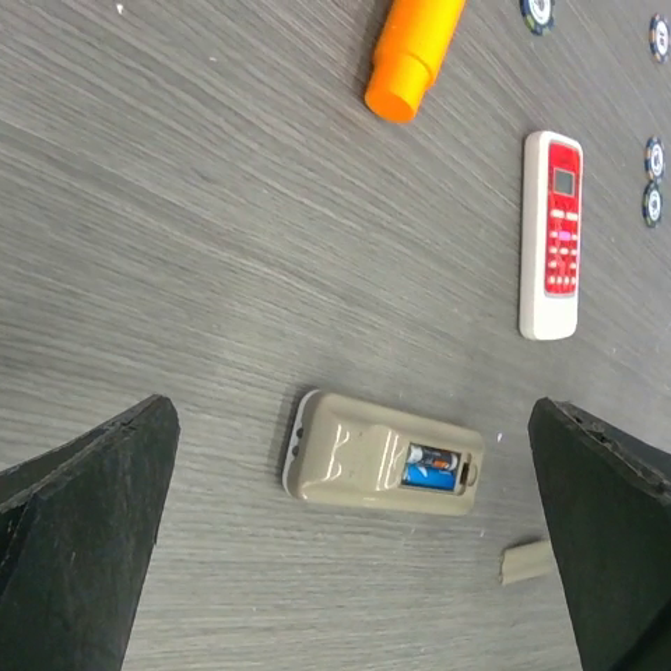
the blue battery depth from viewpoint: 303 mm
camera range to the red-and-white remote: 383 mm
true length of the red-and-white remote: 133 mm
